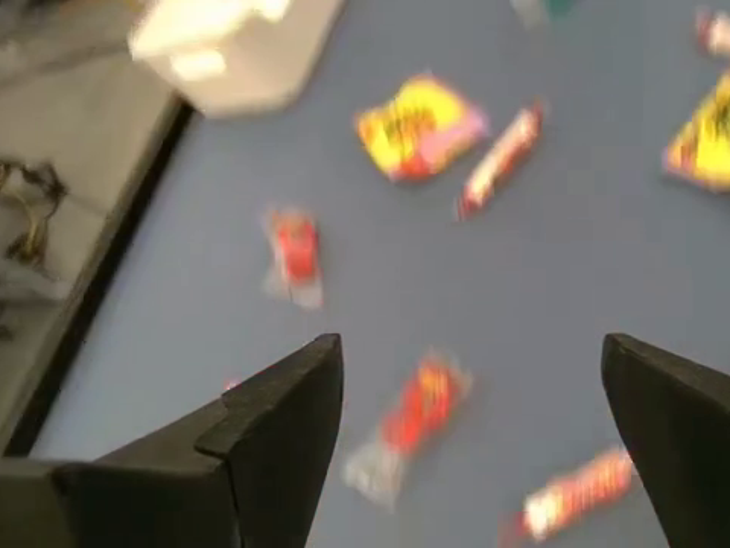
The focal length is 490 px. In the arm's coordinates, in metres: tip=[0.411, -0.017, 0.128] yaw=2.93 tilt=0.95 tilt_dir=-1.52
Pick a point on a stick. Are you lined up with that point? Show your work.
Stick: pixel (584, 490)
Spot straight below the gripper: (557, 472)
Gap right in the image: about 0.011 m
Gap up in the image: about -0.009 m
Image right, in the arm's axes = (cos(yaw), sin(yaw)) = (cos(2.93), sin(2.93)) = (-0.978, 0.210)
Image up, in the arm's axes = (-sin(yaw), cos(yaw)) = (-0.210, -0.978)
Move = gap right * image right + gap up * image up = 0.011 * (-0.978, 0.210) + (-0.009) * (-0.210, -0.978) = (-0.009, 0.011) m
New position = tip + move = (0.411, -0.017) + (-0.009, 0.011) = (0.402, -0.006) m
Distance to move = sqrt((-0.009)^2 + 0.011^2) = 0.014 m
Lined up (within 0.02 m)? 0.014 < 0.02, so yes
